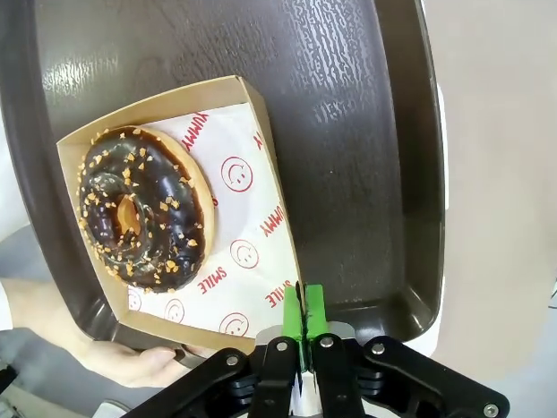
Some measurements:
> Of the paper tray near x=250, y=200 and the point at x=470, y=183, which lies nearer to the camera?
paper tray near x=250, y=200
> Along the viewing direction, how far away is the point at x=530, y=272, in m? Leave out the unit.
0.413
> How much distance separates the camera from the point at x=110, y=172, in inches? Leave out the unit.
5.6
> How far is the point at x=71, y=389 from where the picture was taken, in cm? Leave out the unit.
236.6
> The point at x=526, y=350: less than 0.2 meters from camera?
No.
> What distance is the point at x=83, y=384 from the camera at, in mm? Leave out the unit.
2261
